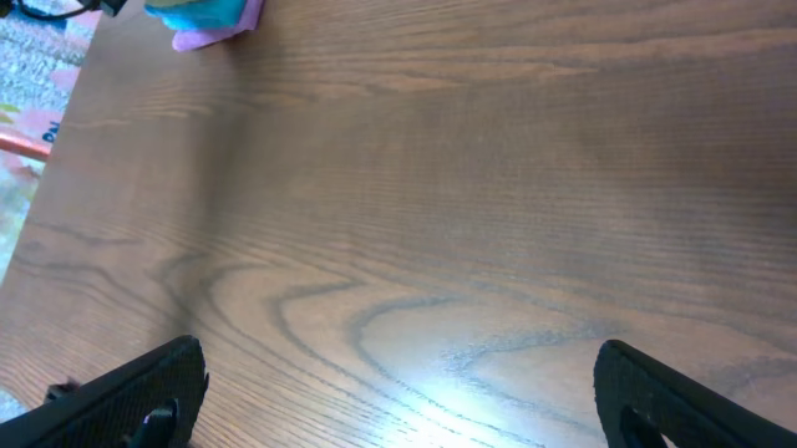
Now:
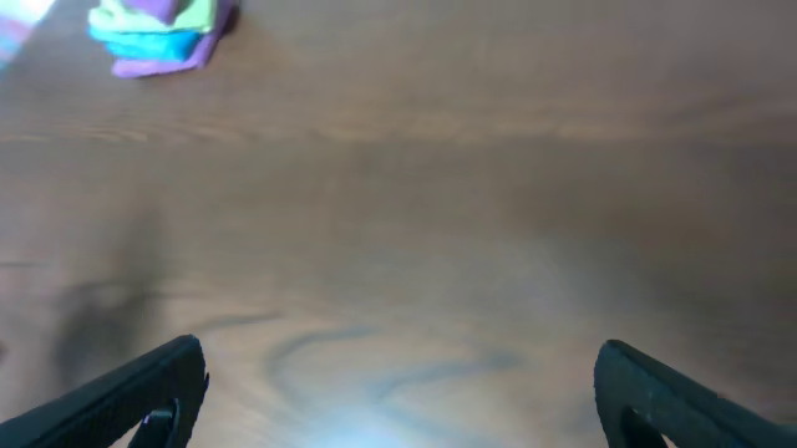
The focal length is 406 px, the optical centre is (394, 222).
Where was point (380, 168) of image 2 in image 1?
[446, 122]
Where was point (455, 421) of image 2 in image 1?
[543, 394]
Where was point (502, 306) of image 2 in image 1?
[594, 271]
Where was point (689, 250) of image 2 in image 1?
out of view
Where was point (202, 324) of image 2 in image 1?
[282, 293]
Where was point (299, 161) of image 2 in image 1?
[359, 121]
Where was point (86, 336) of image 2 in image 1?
[184, 305]
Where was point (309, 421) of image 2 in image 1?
[391, 388]
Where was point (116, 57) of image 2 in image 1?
[174, 31]
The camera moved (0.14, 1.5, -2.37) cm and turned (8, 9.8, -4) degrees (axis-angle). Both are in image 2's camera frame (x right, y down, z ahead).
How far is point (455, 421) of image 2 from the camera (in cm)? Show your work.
In image 1: (543, 394)
Lens distortion: small
With the camera's turn undone = (543, 394) rotated by (-8, -9.8, 4) degrees = (462, 464)
Parallax in y = 464 − 421 = 43 px
Pixels from centre = 464 − 222 = 242 px
Depth = (focal length × move down − pixels from centre × move ahead) ÷ parallax = (406 × 1.5 − 242 × (-2.37)) ÷ 43 = (609 − (-573.54)) ÷ 43 = 1182.54 ÷ 43 = 27.5 cm
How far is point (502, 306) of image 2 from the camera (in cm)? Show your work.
In image 1: (594, 271)
Lens distortion: small
With the camera's turn undone = (594, 271) rotated by (-8, -9.8, 4) degrees = (512, 336)
Parallax in y = 336 − 306 = 30 px
Pixels from centre = 336 − 222 = 114 px
Depth = (focal length × move down − pixels from centre × move ahead) ÷ parallax = (406 × 1.5 − 114 × (-2.37)) ÷ 30 = (609 − (-270.18)) ÷ 30 = 879.18 ÷ 30 = 29.3 cm
